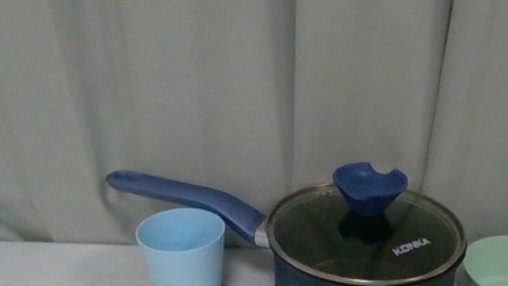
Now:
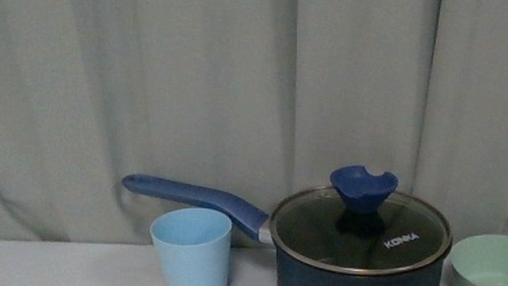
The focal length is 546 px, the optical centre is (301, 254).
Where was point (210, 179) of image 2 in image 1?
[202, 176]
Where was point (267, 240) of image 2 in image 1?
[264, 243]
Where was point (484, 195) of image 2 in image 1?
[499, 193]
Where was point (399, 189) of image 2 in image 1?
[408, 188]
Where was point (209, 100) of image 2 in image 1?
[199, 90]
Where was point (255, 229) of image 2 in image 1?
[250, 232]
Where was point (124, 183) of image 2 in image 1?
[109, 180]
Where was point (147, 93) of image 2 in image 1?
[132, 82]
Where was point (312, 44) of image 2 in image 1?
[313, 27]
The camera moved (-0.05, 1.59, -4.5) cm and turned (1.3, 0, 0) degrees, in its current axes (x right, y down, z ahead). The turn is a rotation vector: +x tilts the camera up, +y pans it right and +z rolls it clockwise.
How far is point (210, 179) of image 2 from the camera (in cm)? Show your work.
In image 1: (202, 176)
Lens distortion: small
Without the rotation = (202, 176) rotated by (-1.3, 0, 0) degrees = (202, 189)
Shift in y = 189 - 179 = 10 px
Pixels from centre = 189 - 254 = -65 px
Depth = (focal length * move down - pixels from centre * move ahead) / shift = (546 * 1.59 - (-65) * (-4.5)) / 10 = (868.14 - 292.5) / 10 = 575.64 / 10 = 57.6 cm
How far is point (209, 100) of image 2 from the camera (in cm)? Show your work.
In image 1: (199, 90)
Lens distortion: small
Without the rotation = (199, 90) rotated by (-1.3, 0, 0) degrees = (200, 103)
Shift in x = 200 - 209 = -9 px, too small to triangulate
Depth: about 53.5 cm
